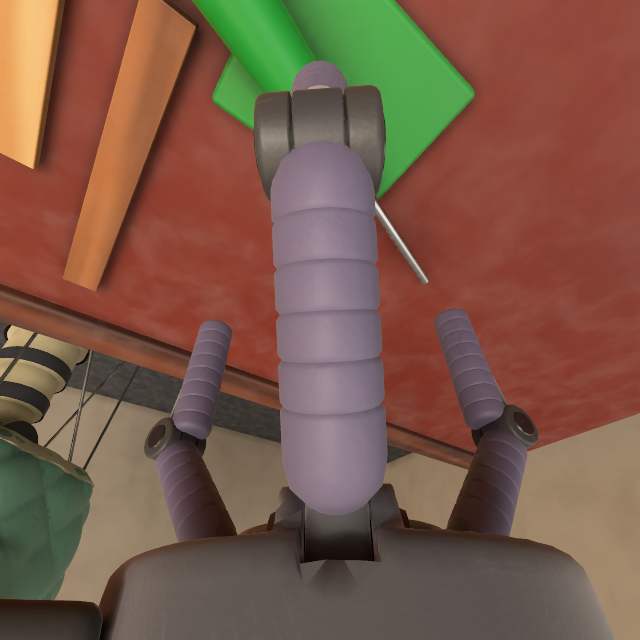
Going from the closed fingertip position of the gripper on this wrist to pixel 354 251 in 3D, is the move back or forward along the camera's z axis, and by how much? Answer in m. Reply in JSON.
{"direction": "back", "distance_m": 0.090}

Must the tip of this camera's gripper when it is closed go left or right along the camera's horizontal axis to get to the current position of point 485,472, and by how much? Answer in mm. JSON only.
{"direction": "right", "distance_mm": 43}

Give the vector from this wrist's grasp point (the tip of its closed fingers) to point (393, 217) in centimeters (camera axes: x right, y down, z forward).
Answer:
(5.6, -6.4, 15.5)

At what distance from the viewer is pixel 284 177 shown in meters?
0.043

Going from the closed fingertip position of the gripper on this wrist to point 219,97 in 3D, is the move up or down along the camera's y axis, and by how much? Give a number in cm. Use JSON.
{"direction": "up", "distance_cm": 11.5}

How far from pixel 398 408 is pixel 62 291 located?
0.440m

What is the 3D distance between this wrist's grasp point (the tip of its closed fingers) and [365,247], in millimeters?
90

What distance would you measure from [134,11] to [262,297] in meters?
0.219

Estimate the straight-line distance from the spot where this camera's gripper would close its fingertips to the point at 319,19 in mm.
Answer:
151

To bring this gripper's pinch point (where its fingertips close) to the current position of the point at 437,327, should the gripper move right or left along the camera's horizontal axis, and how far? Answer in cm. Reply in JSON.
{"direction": "right", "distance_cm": 4.5}

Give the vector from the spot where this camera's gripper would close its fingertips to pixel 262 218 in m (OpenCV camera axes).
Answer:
(-0.050, -0.063, 0.153)

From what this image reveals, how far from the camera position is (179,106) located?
0.734 ft

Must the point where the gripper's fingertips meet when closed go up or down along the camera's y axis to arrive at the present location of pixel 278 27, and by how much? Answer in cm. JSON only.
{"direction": "up", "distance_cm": 11.9}

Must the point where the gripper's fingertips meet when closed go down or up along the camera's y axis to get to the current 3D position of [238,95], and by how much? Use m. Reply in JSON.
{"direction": "up", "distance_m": 0.116}

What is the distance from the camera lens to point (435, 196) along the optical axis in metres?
0.273

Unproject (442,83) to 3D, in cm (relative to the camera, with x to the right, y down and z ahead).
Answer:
(7.3, -14.0, 21.0)

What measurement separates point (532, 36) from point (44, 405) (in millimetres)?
949

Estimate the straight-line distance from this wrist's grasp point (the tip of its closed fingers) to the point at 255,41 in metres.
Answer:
0.123

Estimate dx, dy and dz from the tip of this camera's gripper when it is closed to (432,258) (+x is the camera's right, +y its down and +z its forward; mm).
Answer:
(97, -37, 187)

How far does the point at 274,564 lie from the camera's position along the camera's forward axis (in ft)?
0.124
